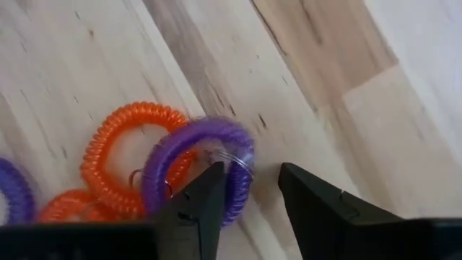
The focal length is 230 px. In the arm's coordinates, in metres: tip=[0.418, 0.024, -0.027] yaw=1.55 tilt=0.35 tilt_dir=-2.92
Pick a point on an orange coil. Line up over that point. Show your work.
Orange coil: at (74, 204)
Where the gripper would land: (255, 170)
Gap right in the picture ≈ -0.080 m
Gap up in the picture ≈ -0.015 m
Picture right, in the arm's axes = (cos(yaw), sin(yaw)) = (cos(1.55), sin(1.55)) = (0.021, 1.000)
Picture up, in the arm's axes = (-sin(yaw), cos(yaw)) = (-1.000, 0.021)
Move = gap right × picture right + gap up × picture up = -0.080 × (0.021, 1.000) + (-0.015) × (-1.000, 0.021) = (0.013, -0.080) m
Goal = tip + move = (0.418, 0.024) + (0.013, -0.080) = (0.431, -0.056) m
Length of the move = √(0.013² + (-0.080)²) = 0.081 m
Lined up to begin with (within 0.02 m)? 0.081 ≥ 0.02, so no
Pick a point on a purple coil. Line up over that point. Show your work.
Purple coil: at (211, 128)
Where the gripper would land: (255, 170)
Gap right in the picture ≈ -0.018 m
Gap up in the picture ≈ 0.020 m
Picture right, in the arm's axes = (cos(yaw), sin(yaw)) = (cos(1.55), sin(1.55)) = (0.021, 1.000)
Picture up, in the arm's axes = (-sin(yaw), cos(yaw)) = (-1.000, 0.021)
Move = gap right × picture right + gap up × picture up = -0.018 × (0.021, 1.000) + 0.020 × (-1.000, 0.021) = (-0.020, -0.018) m
Goal = tip + move = (0.418, 0.024) + (-0.020, -0.018) = (0.398, 0.006) m
Length of the move = √((-0.020)² + (-0.018)²) = 0.027 m
Lined up to begin with (within 0.02 m)? 0.027 ≥ 0.02, so no
